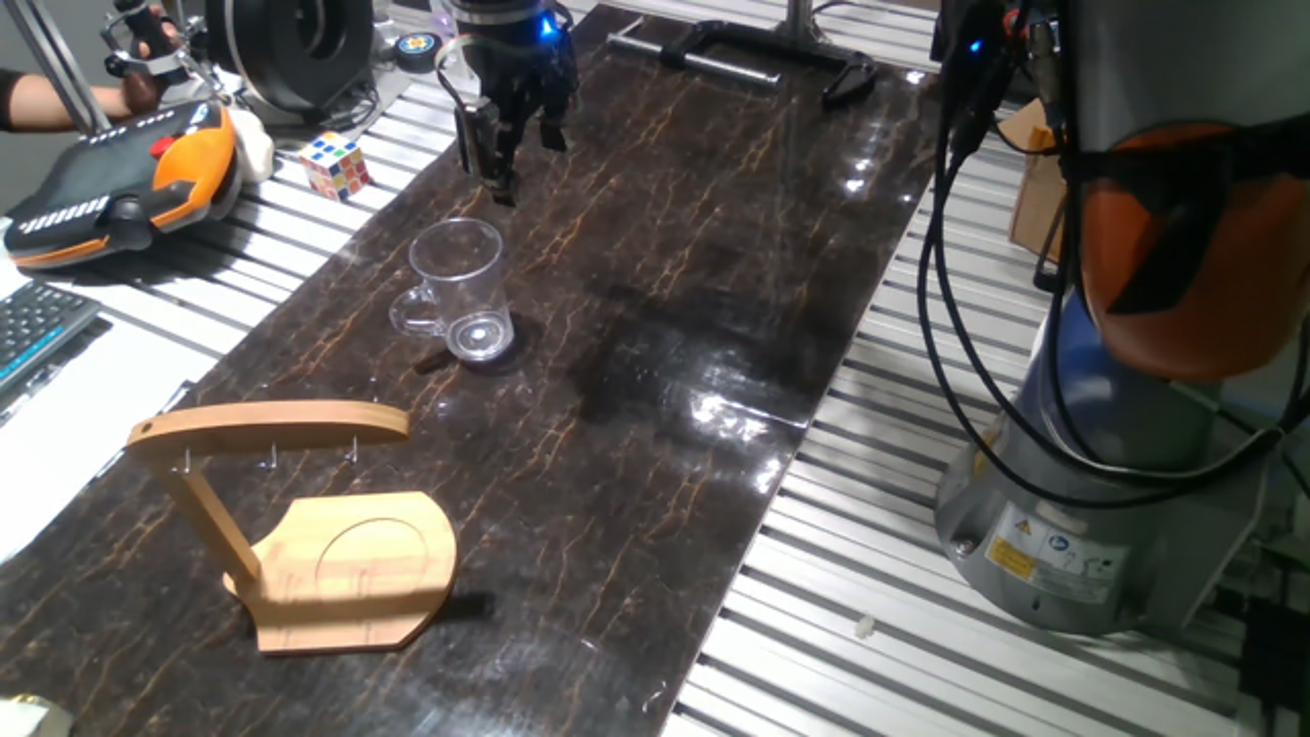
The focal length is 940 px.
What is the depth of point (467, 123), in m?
0.73
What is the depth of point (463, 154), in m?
0.75
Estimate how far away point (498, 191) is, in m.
0.79
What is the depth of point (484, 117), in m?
0.72
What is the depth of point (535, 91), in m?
0.78
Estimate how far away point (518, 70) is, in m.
0.72
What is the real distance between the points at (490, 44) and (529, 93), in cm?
5.8
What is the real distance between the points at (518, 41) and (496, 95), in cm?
4.9
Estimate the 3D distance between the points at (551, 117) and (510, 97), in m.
0.09
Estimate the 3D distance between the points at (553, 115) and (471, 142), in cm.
12.1
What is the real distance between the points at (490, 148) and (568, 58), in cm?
12.5
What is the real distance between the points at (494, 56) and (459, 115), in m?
0.05
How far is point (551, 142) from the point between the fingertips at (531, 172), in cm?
4.3
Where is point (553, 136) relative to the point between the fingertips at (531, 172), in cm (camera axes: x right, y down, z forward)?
1.8, -3.7, 1.7
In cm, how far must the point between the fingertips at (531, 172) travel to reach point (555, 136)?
4.4
